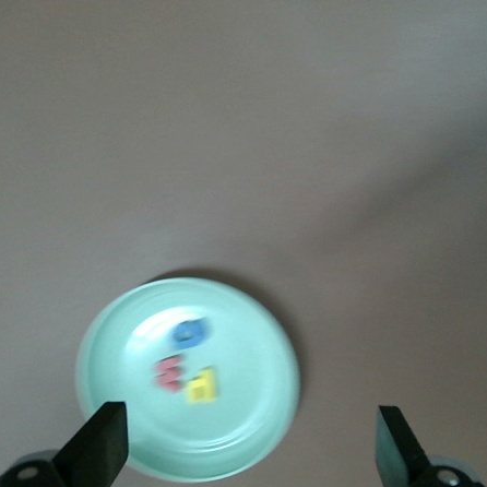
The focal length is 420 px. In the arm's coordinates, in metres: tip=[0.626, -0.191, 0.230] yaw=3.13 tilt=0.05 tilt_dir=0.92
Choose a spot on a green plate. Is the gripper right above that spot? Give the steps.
Green plate: at (194, 355)
Where the gripper would land: (277, 299)
Error right in the picture ≈ -0.079 m
Error up in the picture ≈ -0.052 m
Picture right, in the arm's axes = (cos(yaw), sin(yaw)) = (cos(3.13), sin(3.13)) = (-1.000, 0.012)
Picture up, in the arm's axes = (-sin(yaw), cos(yaw)) = (-0.012, -1.000)
Move = error right × picture right + error up × picture up = -0.079 × (-1.000, 0.012) + (-0.052) × (-0.012, -1.000) = (0.080, 0.051) m
Target = tip + move = (0.626, -0.191) + (0.080, 0.051) = (0.706, -0.140) m
Length of the move = √(0.080² + 0.051²) = 0.095 m
Lined up (within 0.02 m)? 0.095 ≥ 0.02, so no
